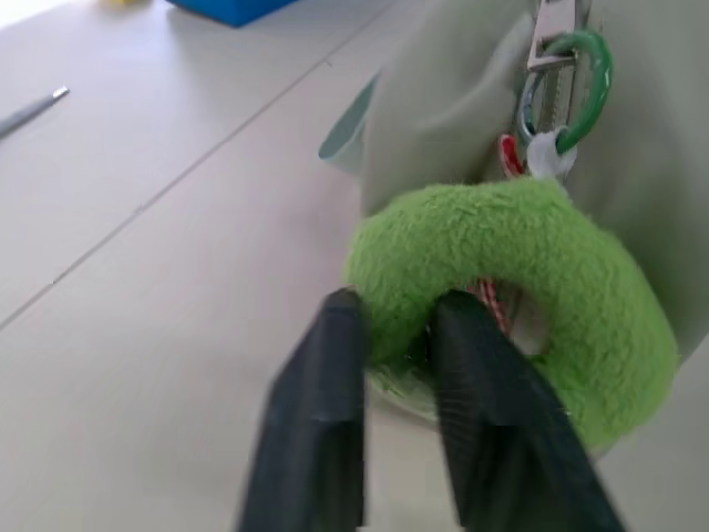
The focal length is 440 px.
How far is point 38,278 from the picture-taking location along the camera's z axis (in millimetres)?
248

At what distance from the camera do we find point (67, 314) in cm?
23.1

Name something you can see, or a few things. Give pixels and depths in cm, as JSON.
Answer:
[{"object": "green clip", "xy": [586, 90], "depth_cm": 9.7}]

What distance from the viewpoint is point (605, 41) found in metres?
0.097

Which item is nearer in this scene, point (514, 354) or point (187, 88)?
point (514, 354)

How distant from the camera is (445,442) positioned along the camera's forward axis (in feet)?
0.266

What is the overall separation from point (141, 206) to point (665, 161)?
287 mm

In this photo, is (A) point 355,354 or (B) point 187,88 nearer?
(A) point 355,354

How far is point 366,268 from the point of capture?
0.293 feet

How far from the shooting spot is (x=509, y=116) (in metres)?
0.107

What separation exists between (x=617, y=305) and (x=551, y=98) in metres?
0.055

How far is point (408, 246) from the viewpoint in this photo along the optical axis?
8.5cm

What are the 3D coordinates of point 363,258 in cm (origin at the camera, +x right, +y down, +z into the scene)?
(0.2, -0.2, 9.0)

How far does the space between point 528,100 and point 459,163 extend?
0.022 meters

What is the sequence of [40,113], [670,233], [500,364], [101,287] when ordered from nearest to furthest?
1. [500,364]
2. [670,233]
3. [101,287]
4. [40,113]

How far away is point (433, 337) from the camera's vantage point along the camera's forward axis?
8.9 centimetres

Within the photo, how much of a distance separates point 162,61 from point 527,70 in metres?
0.437

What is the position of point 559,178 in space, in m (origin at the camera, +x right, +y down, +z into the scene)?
(0.047, -0.021, 0.101)
